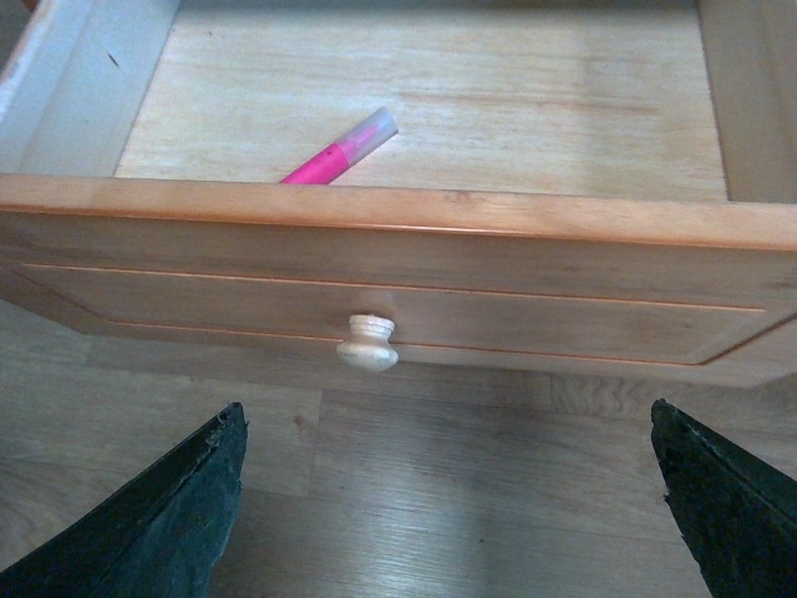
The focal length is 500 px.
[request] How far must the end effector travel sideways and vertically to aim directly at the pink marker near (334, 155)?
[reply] The end effector points straight at the pink marker near (334, 155) after shifting 43 millimetres left and 7 millimetres up.
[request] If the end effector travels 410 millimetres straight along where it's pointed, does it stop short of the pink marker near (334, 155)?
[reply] No.
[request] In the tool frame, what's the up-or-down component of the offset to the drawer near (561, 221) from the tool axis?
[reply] The up/down offset of the drawer near (561, 221) from the tool axis, in the tool frame, is 24 millimetres up.
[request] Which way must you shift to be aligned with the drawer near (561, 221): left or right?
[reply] Relative to the end effector, the drawer near (561, 221) falls on the right.
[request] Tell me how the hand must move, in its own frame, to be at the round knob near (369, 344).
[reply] In the end effector's own frame, reaching the round knob near (369, 344) takes a move of 20 millimetres left, 40 millimetres down and 83 millimetres forward.
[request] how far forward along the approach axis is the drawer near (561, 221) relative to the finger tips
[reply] The approach depth from the fingertips to the drawer near (561, 221) is about 48 millimetres.
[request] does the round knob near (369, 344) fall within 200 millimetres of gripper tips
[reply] Yes.
